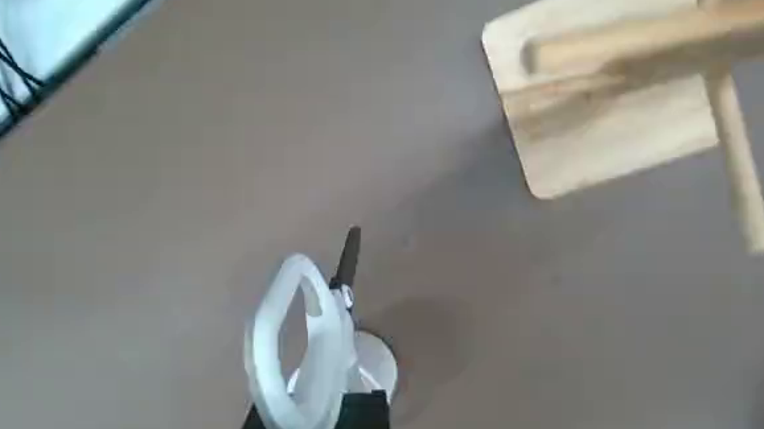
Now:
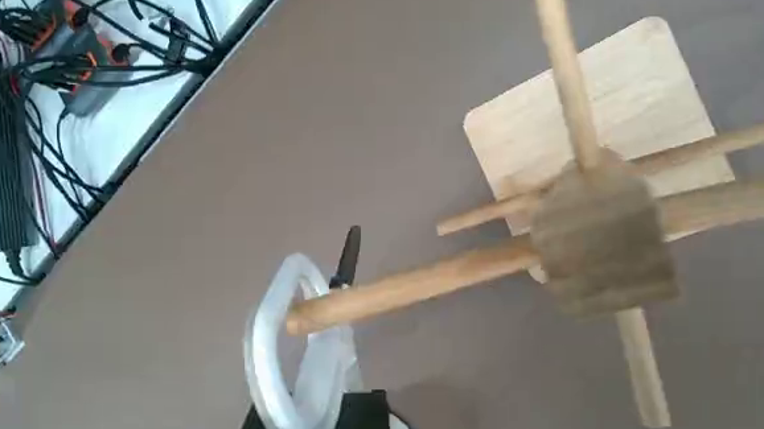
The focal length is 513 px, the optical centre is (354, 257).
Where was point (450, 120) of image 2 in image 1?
[463, 34]
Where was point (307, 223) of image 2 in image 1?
[299, 131]
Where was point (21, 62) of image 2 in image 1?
out of view
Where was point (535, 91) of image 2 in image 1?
[557, 9]
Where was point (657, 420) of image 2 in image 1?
[762, 246]
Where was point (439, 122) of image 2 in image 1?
[455, 33]
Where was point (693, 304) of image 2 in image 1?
[670, 225]
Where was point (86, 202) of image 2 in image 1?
[18, 94]
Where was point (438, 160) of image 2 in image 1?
[449, 72]
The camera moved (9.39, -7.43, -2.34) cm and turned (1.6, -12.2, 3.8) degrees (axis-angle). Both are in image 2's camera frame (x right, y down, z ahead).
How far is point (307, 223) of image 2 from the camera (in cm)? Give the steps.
Same point in image 1: (299, 131)
Lens distortion: small
Corrected for the turn = (299, 131) rotated by (-1.6, 12.2, -3.8) degrees = (401, 147)
Shift in x = 401 - 307 = 94 px
Pixels from centre = 401 - 354 = 47 px
Depth = (focal length * move right - pixels from centre * move ahead) / shift = (513 * 9.39 - 47 * (-2.34)) / 94 = (4817.07 - (-109.98)) / 94 = 4927.05 / 94 = 52.4 cm
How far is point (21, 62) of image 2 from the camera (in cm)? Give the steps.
Same point in image 1: out of view, so can't triangulate
Depth: about 61.8 cm
